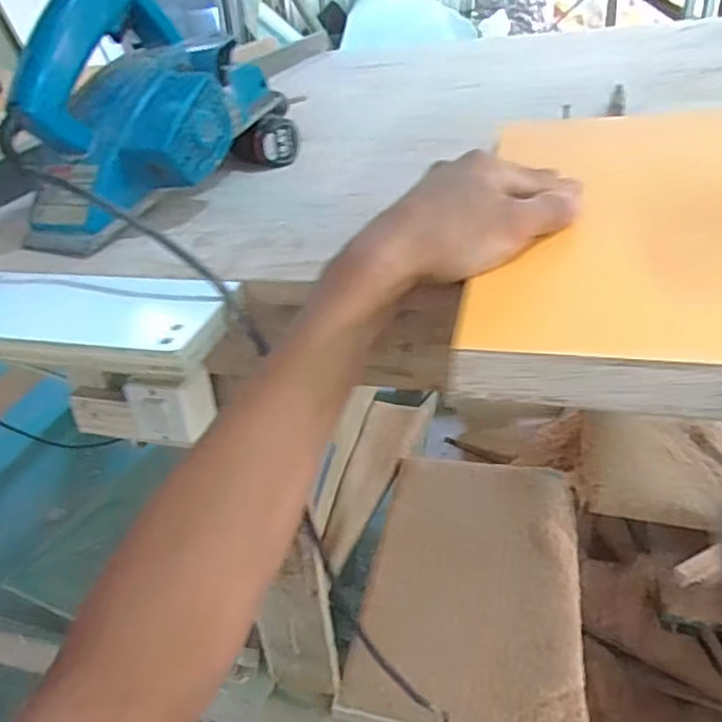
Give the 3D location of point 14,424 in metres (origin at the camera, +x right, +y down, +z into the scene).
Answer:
(-0.795, 0.145, 1.379)

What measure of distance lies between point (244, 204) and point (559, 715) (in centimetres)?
65.9

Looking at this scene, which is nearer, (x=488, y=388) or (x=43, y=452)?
(x=488, y=388)

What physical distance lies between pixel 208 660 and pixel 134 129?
14.43 inches

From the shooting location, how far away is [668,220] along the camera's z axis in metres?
0.58

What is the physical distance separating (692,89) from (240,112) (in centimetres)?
54.5

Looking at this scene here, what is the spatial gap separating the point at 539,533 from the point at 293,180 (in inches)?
25.22

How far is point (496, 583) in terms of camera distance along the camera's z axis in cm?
87.8

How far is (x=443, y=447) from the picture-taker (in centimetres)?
143.6

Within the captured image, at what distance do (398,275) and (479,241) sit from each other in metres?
0.04

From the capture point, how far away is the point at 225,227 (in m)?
0.47

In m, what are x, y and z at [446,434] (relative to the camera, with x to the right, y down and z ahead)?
(0.198, 0.170, 1.463)

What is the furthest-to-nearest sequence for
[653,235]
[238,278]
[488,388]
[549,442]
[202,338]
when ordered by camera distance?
[549,442] > [653,235] > [238,278] > [202,338] > [488,388]

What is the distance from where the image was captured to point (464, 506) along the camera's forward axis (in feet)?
3.28

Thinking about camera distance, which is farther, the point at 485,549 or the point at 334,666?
the point at 485,549

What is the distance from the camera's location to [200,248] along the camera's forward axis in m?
0.43

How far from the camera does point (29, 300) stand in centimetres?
43.6

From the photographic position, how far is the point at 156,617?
27.8cm

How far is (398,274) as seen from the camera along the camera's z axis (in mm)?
313

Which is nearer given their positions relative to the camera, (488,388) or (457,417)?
(488,388)

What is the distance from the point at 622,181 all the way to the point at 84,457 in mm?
1430

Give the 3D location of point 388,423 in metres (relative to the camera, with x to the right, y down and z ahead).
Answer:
(0.051, 0.117, 1.184)

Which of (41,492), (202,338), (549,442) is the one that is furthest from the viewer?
(41,492)
